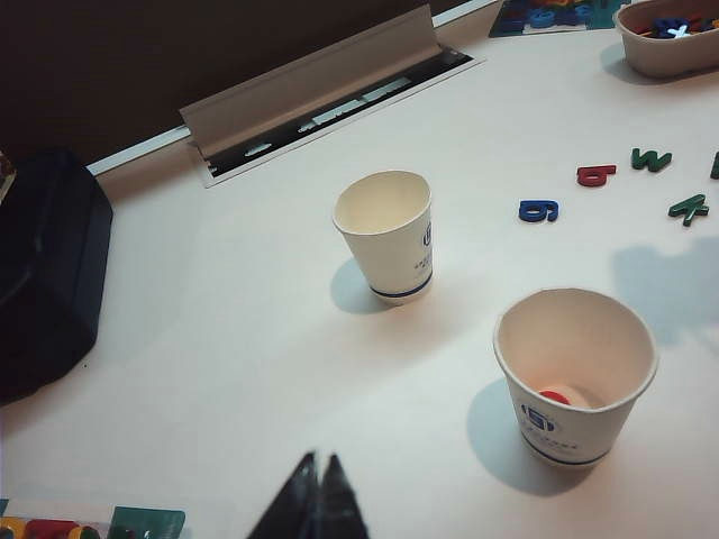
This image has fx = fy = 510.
At what distance from the camera does the spot at (339, 182) appear? A rough figure will do. Spell it out.
five hundred forty-four millimetres
What distance is there between the spot at (354, 35) and the paper cup at (575, 376)? A rough figure will do. Spell it out.
five hundred fifty-two millimetres
Need depth of the paper cup at (575, 376) from the camera. A rough figure will do. Spell it out.
three hundred four millimetres
